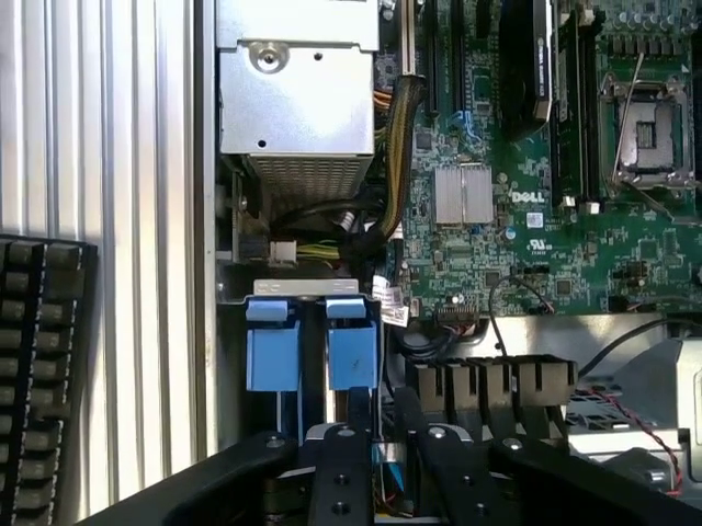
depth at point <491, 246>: 334 millimeters
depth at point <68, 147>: 329 millimeters
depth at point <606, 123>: 343 millimeters
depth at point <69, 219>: 327 millimeters
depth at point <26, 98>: 327 millimeters
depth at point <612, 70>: 345 millimeters
